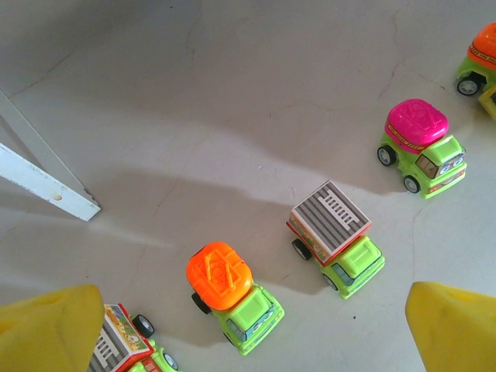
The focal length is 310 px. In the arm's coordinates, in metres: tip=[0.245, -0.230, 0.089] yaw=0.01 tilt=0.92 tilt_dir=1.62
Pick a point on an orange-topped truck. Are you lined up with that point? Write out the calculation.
Orange-topped truck: at (246, 310)
Going straight down, the gripper lands at: (260, 311)
Gap right in the image ~ -0.006 m
Gap up in the image ~ 0.000 m
Image right, in the arm's axes = (cos(yaw), sin(yaw)) = (cos(0.01), sin(0.01)) = (1.000, 0.010)
Image up, in the arm's axes = (-sin(yaw), cos(yaw)) = (-0.010, 1.000)
Move = gap right * image right + gap up * image up = -0.006 * (1.000, 0.010) + 0.000 * (-0.010, 1.000) = (-0.006, 0.000) m
Goal = tip + move = (0.245, -0.230) + (-0.006, 0.000) = (0.239, -0.230) m
Length of the move = sqrt((-0.006)**2 + 0.000**2) = 0.006 m
Lined up (within 0.02 m)? 0.006 < 0.02, so yes
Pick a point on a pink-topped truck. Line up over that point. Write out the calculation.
Pink-topped truck: at (429, 155)
Going straight down, the gripper lands at: (260, 311)
Gap right in the image ~ 0.092 m
Gap up in the image ~ 0.074 m
Image right, in the arm's axes = (cos(yaw), sin(yaw)) = (cos(0.01), sin(0.01)) = (1.000, 0.010)
Image up, in the arm's axes = (-sin(yaw), cos(yaw)) = (-0.010, 1.000)
Move = gap right * image right + gap up * image up = 0.092 * (1.000, 0.010) + 0.074 * (-0.010, 1.000) = (0.091, 0.075) m
Goal = tip + move = (0.245, -0.230) + (0.091, 0.075) = (0.336, -0.155) m
Length of the move = sqrt(0.091**2 + 0.075**2) = 0.118 m
Lined up already (within 0.02 m)? 0.118 >= 0.02, so no
